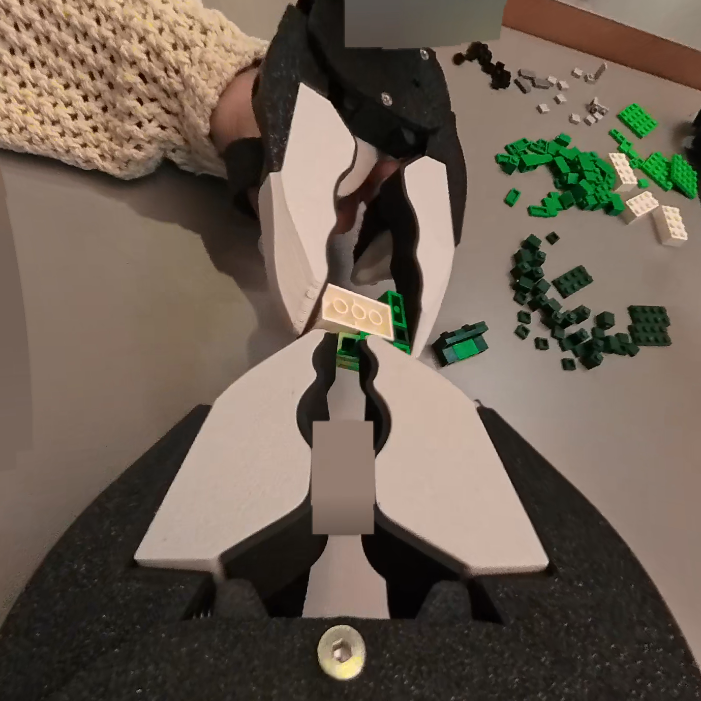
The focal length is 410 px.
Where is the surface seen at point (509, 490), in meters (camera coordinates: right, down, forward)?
(0.029, 0.026, 0.074)

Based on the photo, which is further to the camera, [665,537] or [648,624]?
[665,537]

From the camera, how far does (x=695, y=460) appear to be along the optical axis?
0.910 ft

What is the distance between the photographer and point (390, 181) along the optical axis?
0.181m

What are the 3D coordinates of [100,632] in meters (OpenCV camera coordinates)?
(-0.033, 0.038, 0.052)

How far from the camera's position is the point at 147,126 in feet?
0.727

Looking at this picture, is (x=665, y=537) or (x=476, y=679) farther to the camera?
(x=665, y=537)

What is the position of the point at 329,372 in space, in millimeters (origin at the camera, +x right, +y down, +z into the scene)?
(-6, 7, 118)

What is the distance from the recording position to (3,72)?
21.9 centimetres

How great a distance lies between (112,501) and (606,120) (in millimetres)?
492

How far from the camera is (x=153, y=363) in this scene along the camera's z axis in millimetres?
213

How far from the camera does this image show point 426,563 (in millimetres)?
64

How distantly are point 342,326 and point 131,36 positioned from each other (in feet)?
0.608

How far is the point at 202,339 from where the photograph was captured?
0.225 m

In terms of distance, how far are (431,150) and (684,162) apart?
0.341 meters

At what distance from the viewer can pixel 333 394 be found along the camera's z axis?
9.13 inches

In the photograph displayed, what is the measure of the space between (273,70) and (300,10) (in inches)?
1.36

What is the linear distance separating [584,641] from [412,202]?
0.158 meters

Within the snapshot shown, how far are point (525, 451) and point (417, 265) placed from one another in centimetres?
10.2

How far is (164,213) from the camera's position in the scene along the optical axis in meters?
0.247
